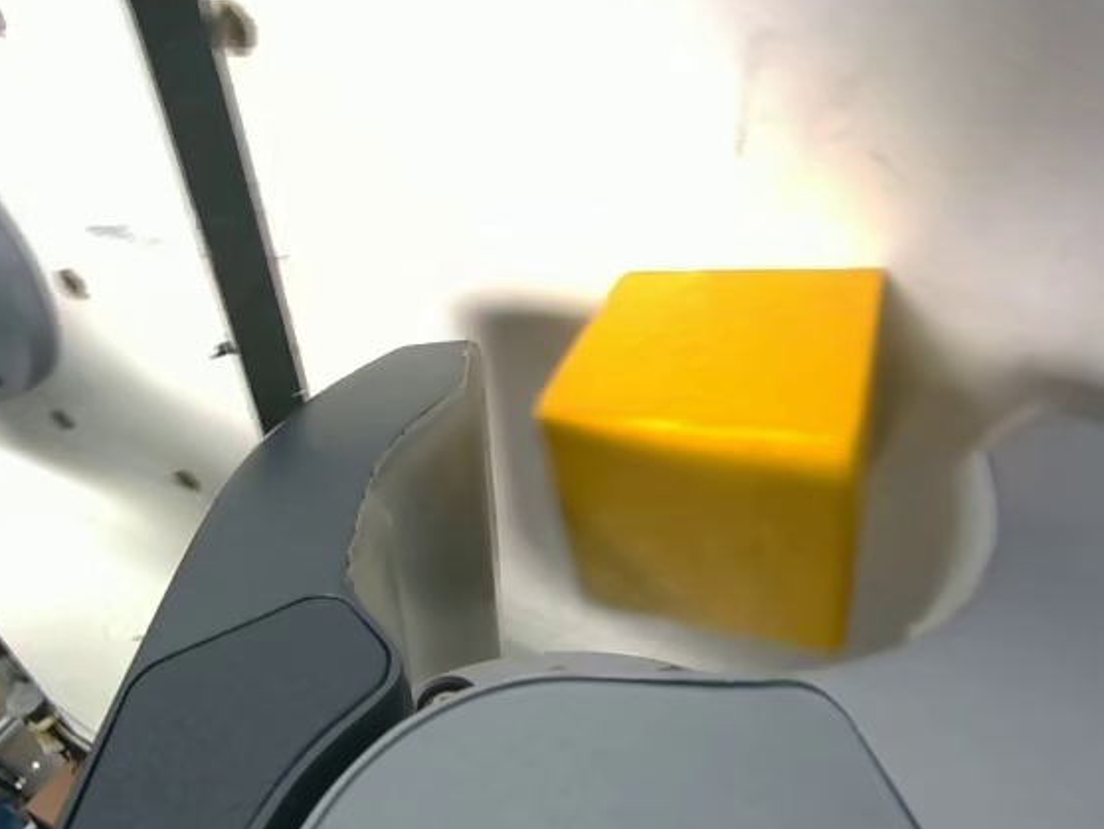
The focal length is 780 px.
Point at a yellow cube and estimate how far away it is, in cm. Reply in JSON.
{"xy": [703, 414], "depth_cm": 9.6}
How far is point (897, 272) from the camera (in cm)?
11.2
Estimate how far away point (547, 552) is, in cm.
18.8
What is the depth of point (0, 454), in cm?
29.7
